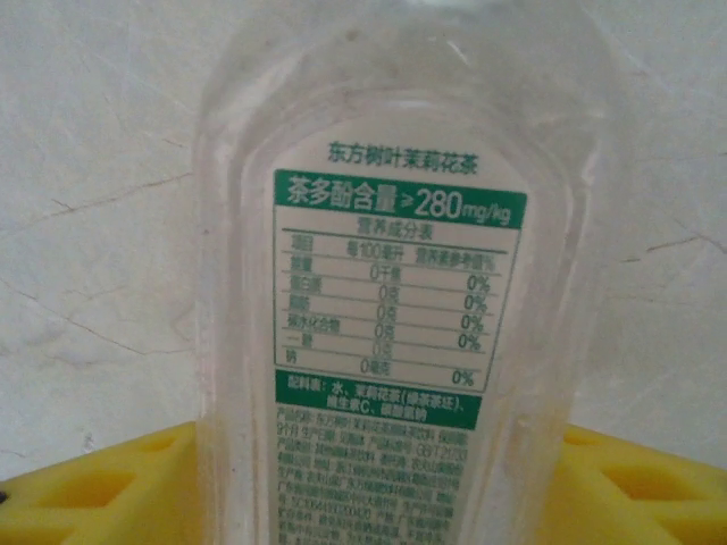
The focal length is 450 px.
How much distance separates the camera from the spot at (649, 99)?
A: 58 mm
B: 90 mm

B

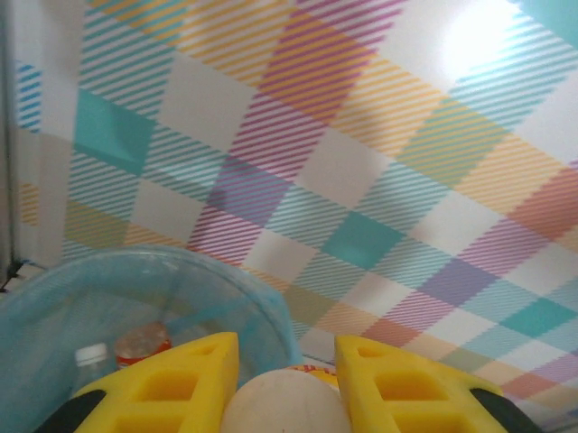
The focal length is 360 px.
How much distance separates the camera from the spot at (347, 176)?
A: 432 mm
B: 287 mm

A

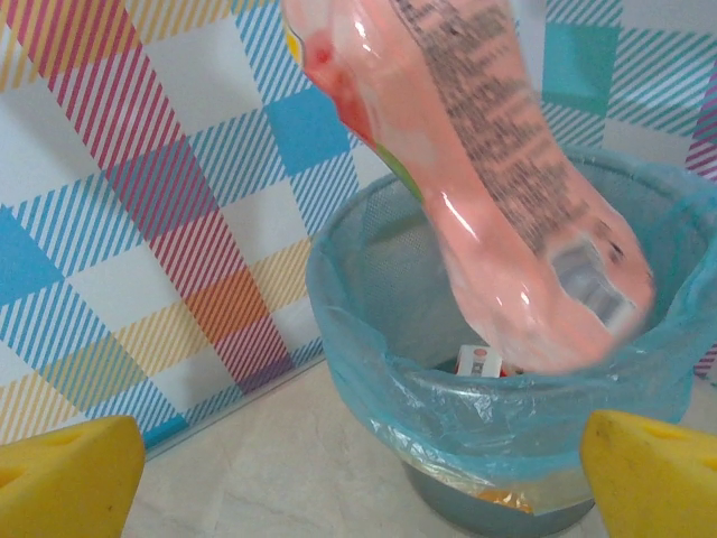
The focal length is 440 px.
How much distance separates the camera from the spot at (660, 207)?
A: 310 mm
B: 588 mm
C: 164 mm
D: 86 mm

A

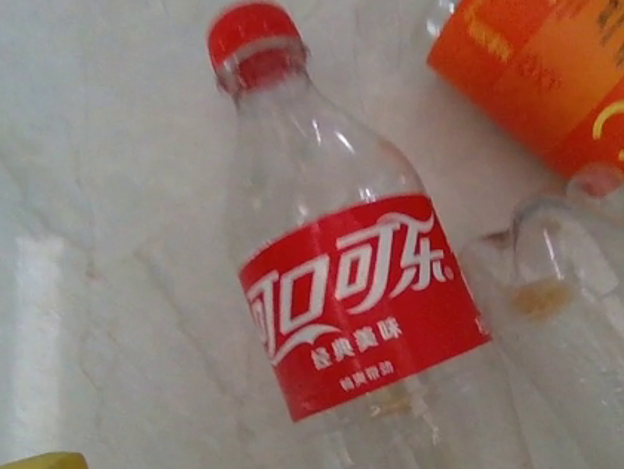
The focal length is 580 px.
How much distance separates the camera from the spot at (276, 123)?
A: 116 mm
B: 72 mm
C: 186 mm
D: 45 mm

C

